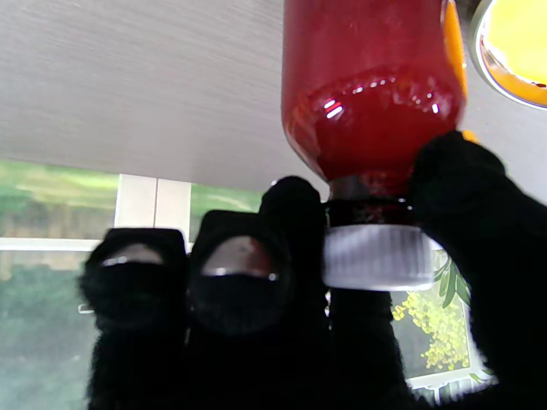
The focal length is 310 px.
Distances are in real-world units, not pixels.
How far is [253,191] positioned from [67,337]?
10.64 inches

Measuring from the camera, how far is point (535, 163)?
371 mm

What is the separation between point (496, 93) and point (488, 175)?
0.224m

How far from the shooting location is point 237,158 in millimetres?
332

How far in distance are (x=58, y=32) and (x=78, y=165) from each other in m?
0.203

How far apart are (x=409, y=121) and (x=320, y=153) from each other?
0.025 m

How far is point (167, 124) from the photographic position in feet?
0.869

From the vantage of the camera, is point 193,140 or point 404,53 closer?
point 404,53

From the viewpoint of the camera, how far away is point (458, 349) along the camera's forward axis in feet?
1.948

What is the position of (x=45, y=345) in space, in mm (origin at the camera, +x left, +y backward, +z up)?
(228, -305, -141)

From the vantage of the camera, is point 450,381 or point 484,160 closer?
point 484,160

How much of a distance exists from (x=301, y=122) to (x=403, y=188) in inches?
1.39

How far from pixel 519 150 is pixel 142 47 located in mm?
378

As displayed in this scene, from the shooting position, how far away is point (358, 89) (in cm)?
8.3

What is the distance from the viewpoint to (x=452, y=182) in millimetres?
70

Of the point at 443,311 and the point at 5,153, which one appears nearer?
the point at 5,153

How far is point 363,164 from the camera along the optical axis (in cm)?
8.8

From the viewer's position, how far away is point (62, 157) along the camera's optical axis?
0.317 metres

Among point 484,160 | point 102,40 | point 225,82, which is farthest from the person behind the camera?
point 225,82

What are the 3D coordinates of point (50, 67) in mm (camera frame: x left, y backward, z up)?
(142, -194, 88)

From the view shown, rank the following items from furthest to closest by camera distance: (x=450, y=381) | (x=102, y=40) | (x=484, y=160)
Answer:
(x=450, y=381) > (x=102, y=40) > (x=484, y=160)

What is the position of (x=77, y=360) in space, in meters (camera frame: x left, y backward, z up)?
(0.201, -0.315, -0.159)

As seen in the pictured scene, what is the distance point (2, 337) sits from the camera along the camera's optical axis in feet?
0.959
